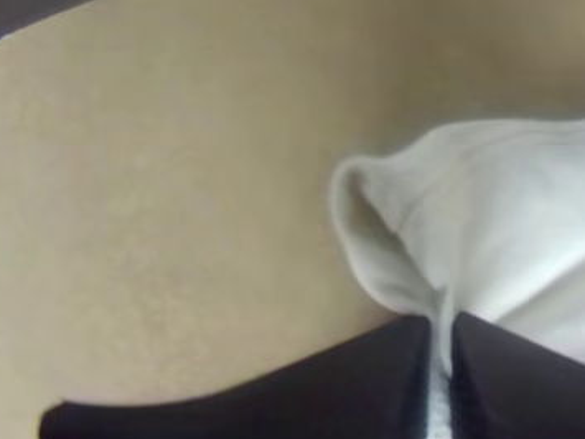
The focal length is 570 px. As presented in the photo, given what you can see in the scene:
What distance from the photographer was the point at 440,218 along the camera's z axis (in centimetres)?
12.8

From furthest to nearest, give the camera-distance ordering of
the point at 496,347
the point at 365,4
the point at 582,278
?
the point at 365,4
the point at 582,278
the point at 496,347

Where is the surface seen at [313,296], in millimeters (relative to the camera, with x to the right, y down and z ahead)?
(4, 17, 127)

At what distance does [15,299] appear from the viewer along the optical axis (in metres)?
0.126

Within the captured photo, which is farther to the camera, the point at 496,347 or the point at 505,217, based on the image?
the point at 505,217

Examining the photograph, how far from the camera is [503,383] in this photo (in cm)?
6.4

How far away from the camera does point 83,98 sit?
0.137m

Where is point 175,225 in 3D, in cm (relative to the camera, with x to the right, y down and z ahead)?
(-2.7, 0.2, 13.0)

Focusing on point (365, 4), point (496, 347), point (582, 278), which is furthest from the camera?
point (365, 4)

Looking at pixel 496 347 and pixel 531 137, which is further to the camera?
pixel 531 137

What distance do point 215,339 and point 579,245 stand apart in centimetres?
8.8

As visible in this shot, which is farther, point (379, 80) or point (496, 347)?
point (379, 80)

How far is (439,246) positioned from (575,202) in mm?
36

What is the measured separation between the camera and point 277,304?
12.6 centimetres

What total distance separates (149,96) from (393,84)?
2.42 inches

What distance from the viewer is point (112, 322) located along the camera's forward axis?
125 mm

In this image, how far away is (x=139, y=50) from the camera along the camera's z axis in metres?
0.140

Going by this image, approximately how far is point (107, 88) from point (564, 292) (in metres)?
0.123

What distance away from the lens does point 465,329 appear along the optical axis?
0.089m

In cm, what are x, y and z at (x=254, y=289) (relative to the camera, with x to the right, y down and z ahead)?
(-0.9, 1.6, 12.7)

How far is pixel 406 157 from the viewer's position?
0.133m
